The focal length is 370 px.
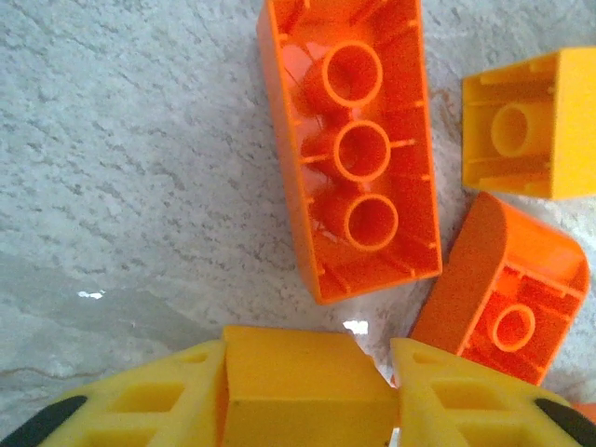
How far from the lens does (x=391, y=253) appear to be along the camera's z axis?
0.096m

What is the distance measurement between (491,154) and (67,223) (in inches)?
4.37

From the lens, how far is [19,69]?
0.261 feet

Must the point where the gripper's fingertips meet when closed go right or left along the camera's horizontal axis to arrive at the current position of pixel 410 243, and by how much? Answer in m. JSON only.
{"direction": "right", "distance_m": 0.026}

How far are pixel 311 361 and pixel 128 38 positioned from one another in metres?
0.086

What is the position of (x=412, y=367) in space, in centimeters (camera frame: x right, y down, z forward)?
(2.2, 2.9, 7.4)

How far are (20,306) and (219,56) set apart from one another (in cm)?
7.8

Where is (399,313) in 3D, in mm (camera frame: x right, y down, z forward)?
(30, 28, 114)

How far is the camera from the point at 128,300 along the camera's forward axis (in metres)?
0.094

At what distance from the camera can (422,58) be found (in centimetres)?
7.6

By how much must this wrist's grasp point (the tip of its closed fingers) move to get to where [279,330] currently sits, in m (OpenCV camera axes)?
(-0.008, -0.005, 0.010)

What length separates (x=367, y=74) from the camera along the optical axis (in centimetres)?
7.9

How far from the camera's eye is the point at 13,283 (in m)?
0.087

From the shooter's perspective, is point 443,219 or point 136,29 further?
point 443,219

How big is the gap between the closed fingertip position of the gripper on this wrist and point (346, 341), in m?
0.015

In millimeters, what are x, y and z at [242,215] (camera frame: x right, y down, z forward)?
(-16, -2, 97)

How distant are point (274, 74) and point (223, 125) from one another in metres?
0.020

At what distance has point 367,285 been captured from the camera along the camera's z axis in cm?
8.4

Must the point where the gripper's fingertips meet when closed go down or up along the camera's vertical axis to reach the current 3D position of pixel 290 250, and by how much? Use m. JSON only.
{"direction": "up", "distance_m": 0.028}

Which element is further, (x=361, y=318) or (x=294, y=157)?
(x=361, y=318)

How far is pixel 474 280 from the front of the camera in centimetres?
9.6

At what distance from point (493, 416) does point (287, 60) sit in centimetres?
8.4

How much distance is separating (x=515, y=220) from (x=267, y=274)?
0.223 ft

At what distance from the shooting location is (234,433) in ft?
0.232
